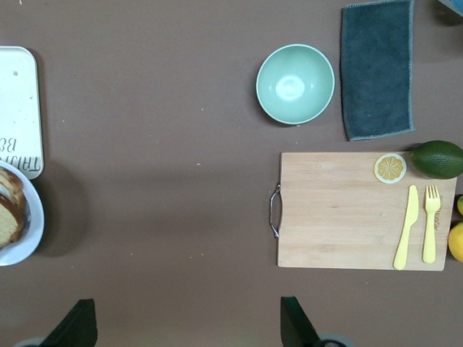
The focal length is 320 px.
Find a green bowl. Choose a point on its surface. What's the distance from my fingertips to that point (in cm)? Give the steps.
Where the fingertips would meet: at (189, 302), depth ~ 16.4 cm
Green bowl: at (295, 79), depth ~ 58.1 cm
Ahead = object depth - fingertip depth = 58.1 - 16.4 = 41.7 cm
Right of the fingertips ~ 16.9 cm
Down from the fingertips ~ -26.2 cm
Straight-line distance = sqrt(ahead**2 + right**2 + down**2) = sqrt(41.7**2 + 16.9**2 + (-26.2)**2) = 52.1 cm
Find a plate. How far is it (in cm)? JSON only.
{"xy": [15, 252], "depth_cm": 67.3}
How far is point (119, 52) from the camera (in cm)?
60.7
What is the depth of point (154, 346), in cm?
72.7
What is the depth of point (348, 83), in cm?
58.0
